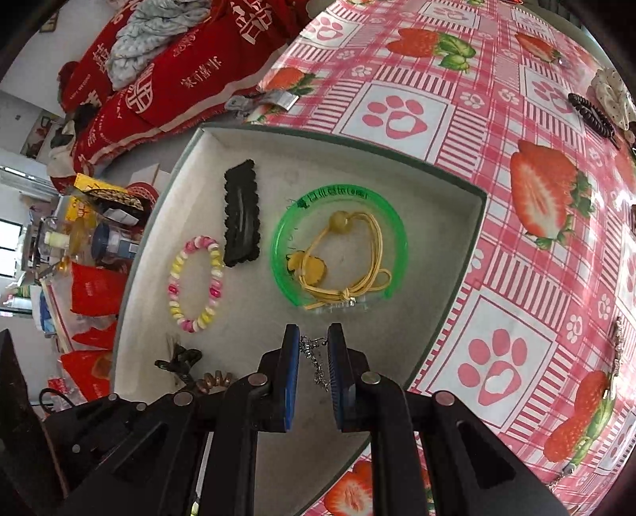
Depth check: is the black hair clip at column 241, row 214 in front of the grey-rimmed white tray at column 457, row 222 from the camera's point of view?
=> no
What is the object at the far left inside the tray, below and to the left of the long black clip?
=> It is a beaded bracelet with pink, yellow and white beads.
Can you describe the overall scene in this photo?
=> A black two-fingered gripper reaches over a pale tray holding hair accessories and bracelets, including a green ring and a yellow cord. The tray sits on a pink and white checked table cover, with more small accessories lying at the right. Red printed fabric and assorted clutter fill the background on the left.
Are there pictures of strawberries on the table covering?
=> Yes, there are.
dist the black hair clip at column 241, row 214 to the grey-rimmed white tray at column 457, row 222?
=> 135 mm
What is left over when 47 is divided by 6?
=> The remainder is 5.
